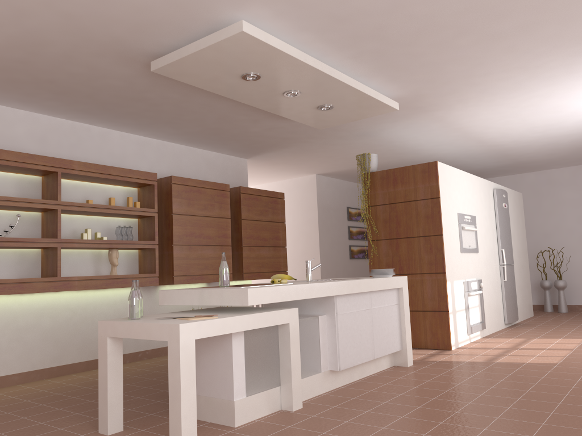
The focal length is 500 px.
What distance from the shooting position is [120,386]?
9.75 feet

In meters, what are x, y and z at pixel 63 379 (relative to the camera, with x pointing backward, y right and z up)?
(-4.58, -2.07, -1.47)

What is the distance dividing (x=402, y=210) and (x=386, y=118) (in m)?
1.03

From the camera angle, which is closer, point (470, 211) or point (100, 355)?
point (100, 355)

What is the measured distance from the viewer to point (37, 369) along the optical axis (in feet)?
15.1

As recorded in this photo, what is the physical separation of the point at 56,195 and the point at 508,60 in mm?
4031

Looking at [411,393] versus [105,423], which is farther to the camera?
[411,393]

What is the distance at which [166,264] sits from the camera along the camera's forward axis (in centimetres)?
554

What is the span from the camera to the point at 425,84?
452 centimetres

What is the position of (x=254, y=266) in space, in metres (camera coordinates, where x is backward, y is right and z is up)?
(-6.50, -0.47, -0.63)

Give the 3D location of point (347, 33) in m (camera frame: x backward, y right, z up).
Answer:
(-3.47, 0.39, 1.27)

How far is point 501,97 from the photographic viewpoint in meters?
4.95

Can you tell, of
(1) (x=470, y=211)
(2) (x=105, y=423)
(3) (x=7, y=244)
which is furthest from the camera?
(1) (x=470, y=211)

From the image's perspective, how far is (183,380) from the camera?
8.33ft

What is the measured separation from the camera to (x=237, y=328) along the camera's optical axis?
2.88 m

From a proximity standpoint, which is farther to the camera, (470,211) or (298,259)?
(298,259)

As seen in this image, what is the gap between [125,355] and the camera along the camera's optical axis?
17.4ft

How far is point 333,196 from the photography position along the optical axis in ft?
29.1

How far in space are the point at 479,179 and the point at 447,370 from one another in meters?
3.15

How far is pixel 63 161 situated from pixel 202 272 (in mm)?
1950

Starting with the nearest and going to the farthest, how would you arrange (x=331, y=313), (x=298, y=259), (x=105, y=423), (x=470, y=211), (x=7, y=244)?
(x=105, y=423) → (x=331, y=313) → (x=7, y=244) → (x=470, y=211) → (x=298, y=259)

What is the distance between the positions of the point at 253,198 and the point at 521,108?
131 inches

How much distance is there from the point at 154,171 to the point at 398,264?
9.80ft
